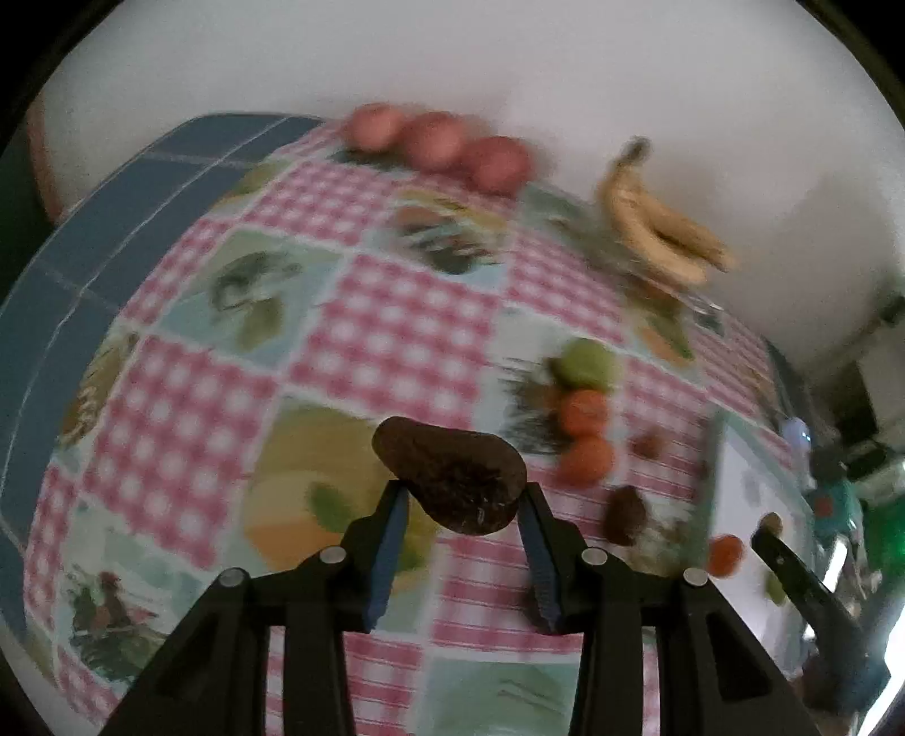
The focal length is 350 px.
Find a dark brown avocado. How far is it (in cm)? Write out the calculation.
Position in the image: (453, 479)
Edge pixels: (437, 522), (455, 429)
Size in pixels = √((455 − 437)² + (522 − 429)²) = 95 px
Physical size ≈ 3.3 cm
Depth = focal length × physical size / size in pixels = 350 × 3.3 / 95 = 12.2 cm
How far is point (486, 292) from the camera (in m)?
0.270
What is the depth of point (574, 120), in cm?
31.6
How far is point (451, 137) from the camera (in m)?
0.300
